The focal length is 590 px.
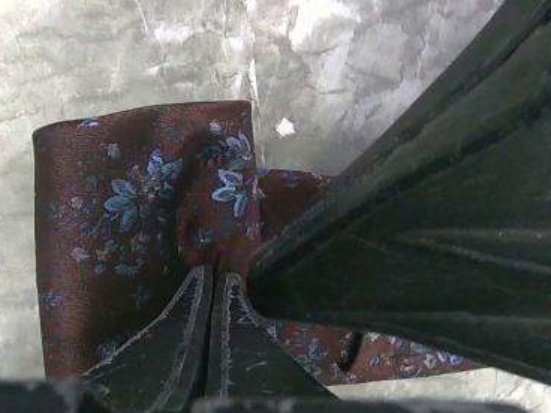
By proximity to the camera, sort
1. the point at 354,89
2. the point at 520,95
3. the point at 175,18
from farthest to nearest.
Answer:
the point at 354,89, the point at 175,18, the point at 520,95

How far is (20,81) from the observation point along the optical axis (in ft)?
0.480

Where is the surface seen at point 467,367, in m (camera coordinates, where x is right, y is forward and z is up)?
(0.062, 0.193, -0.052)

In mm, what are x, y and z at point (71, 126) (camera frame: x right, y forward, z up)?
(-47, 133, 19)

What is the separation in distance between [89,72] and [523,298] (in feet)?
0.384

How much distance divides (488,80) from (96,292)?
9.5cm

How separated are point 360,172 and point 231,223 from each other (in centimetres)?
4.6

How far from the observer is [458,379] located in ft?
0.696

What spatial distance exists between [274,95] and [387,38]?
0.145 ft

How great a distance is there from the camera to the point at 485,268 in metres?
0.105

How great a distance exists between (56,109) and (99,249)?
0.042 metres

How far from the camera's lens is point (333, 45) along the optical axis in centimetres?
18.3

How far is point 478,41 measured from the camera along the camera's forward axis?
0.105 meters

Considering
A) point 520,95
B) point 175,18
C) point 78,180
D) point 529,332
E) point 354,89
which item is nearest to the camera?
point 520,95

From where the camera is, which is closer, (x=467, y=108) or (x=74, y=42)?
(x=467, y=108)

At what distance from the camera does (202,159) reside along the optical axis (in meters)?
0.147

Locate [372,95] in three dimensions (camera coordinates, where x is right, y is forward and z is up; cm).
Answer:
(3.1, 19.0, 3.6)

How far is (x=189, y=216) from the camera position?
14.5 centimetres

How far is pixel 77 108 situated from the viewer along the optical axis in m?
0.153

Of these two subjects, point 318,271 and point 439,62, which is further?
point 439,62

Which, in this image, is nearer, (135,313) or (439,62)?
(135,313)

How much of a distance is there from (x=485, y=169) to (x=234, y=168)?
0.070 meters

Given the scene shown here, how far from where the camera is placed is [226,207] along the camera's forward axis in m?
0.147
